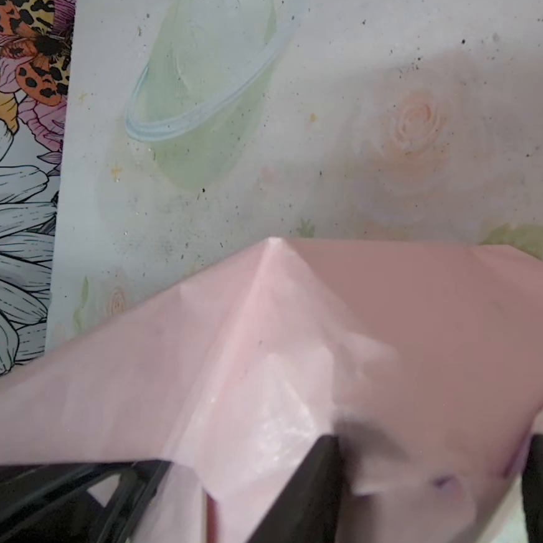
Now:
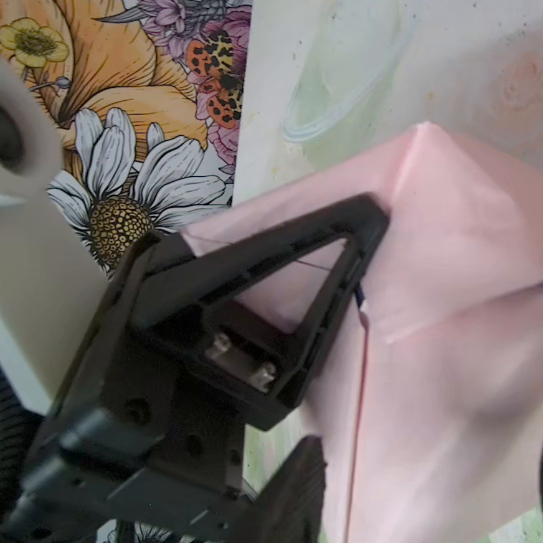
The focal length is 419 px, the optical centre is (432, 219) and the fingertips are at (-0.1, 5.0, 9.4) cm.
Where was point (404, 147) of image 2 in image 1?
[249, 274]
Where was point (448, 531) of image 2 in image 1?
out of view
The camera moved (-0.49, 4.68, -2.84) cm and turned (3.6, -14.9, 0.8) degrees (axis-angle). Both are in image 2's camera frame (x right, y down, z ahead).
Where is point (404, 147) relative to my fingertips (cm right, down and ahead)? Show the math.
Match in image 1: (249, 274)
Lens distortion: small
Corrected for the turn = (249, 274) rotated by (-3.6, 14.9, -0.8) degrees = (368, 298)
Parallax in y = 298 - 147 = 151 px
Pixels from centre = 298 - 219 = 79 px
Depth = (focal length * move down - pixels from centre * move ahead) / parallax = (419 * 4.68 - 79 * (-2.84)) / 151 = (1960.92 - (-224.36)) / 151 = 2185.28 / 151 = 14.5 cm
Right of the camera: about -1.0 cm
Down from the camera: about -2.3 cm
Offset = (right, down, depth) - fingertips = (-1.0, -2.3, 14.5) - (-0.1, 5.0, 9.4) = (-0.9, -7.3, 5.1) cm
Between the fingers? no
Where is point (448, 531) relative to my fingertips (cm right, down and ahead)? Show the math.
Match in image 1: out of view, so can't triangulate
Depth: about 12.2 cm
Right of the camera: about 0.5 cm
Down from the camera: about 8.5 cm
Offset = (right, down, depth) - fingertips = (0.5, 8.5, 12.2) - (-0.1, 5.0, 9.4) = (0.6, 3.5, 2.8) cm
Between the fingers? no
